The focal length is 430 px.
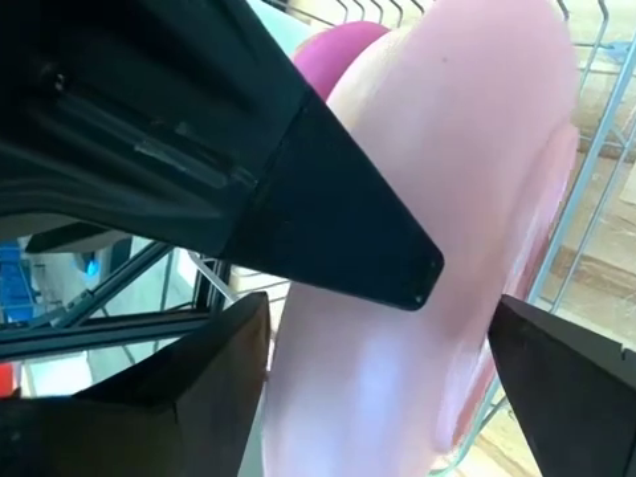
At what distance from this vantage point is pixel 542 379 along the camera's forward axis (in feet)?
0.262

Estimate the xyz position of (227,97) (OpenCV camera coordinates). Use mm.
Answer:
(-13, -21, 65)

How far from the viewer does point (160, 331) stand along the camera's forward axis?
670mm

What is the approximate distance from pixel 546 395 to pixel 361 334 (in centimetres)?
3.8

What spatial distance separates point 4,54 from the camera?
5.6 centimetres

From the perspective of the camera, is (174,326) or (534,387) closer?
(534,387)

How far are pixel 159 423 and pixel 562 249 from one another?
1.080 feet

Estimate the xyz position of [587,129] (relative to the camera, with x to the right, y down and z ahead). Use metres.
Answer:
(0.196, -0.080, 0.300)

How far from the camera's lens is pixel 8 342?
0.547 metres

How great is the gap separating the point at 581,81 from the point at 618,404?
0.317m

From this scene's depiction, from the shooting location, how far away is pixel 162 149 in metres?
0.064

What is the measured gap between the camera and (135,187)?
62 mm

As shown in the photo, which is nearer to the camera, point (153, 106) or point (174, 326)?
point (153, 106)

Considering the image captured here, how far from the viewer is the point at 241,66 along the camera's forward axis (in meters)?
0.064

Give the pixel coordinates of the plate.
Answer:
(443, 237)

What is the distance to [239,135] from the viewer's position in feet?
0.219

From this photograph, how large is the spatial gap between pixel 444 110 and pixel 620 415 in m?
0.067

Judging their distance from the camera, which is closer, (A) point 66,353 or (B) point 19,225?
(B) point 19,225
